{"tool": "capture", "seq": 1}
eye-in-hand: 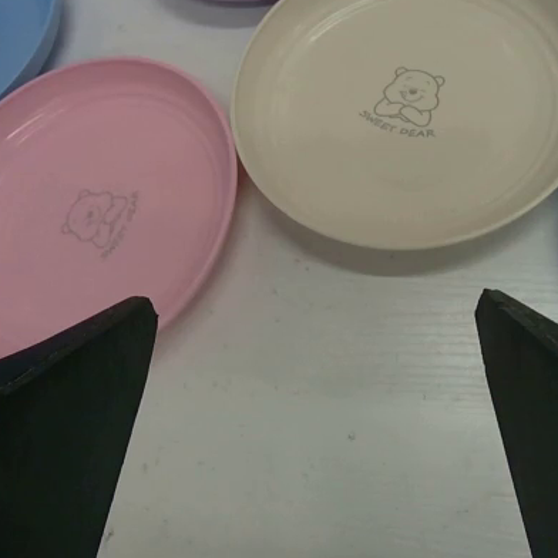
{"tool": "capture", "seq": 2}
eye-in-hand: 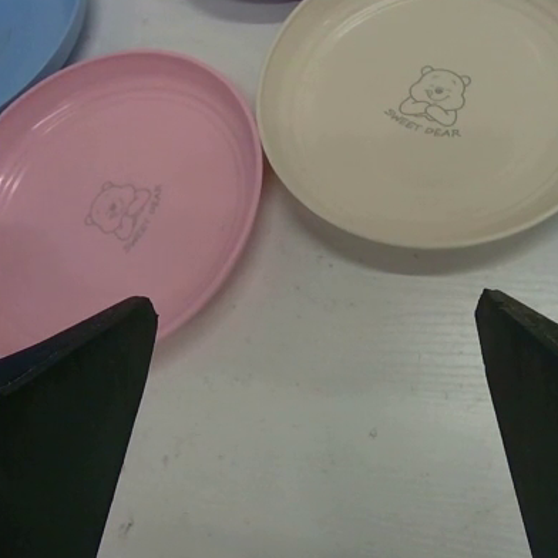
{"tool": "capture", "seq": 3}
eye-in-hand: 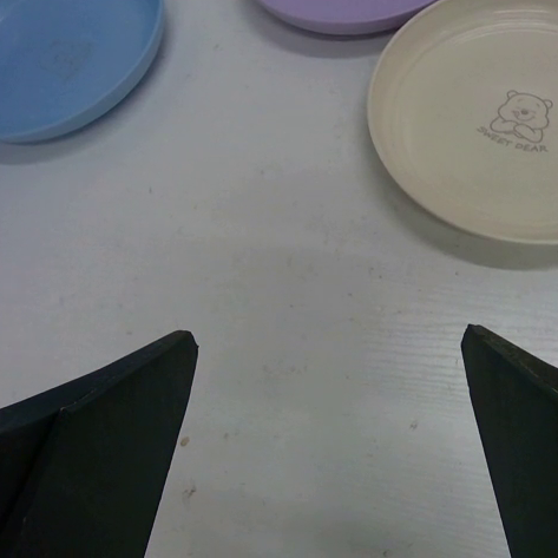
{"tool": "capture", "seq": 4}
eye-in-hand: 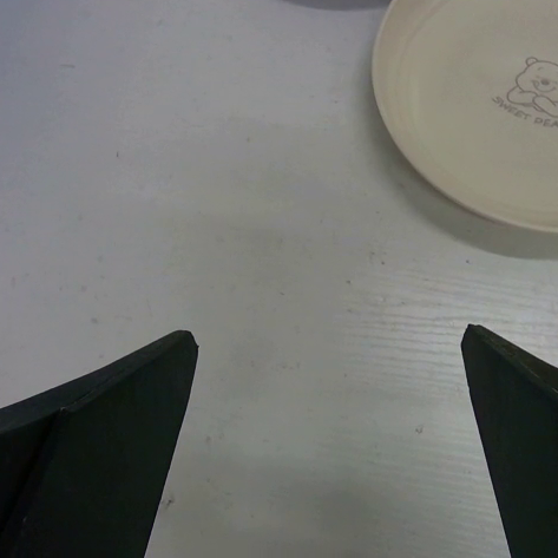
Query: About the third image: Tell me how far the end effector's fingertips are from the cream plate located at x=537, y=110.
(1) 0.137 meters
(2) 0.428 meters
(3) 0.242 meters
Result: (3) 0.242 meters
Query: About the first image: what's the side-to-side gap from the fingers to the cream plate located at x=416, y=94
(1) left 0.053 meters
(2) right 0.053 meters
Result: (2) right 0.053 meters
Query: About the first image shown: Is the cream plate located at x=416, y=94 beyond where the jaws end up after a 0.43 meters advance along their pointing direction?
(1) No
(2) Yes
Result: (1) No
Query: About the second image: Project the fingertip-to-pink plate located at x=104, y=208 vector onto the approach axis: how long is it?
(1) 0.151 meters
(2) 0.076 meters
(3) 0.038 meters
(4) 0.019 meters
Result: (1) 0.151 meters
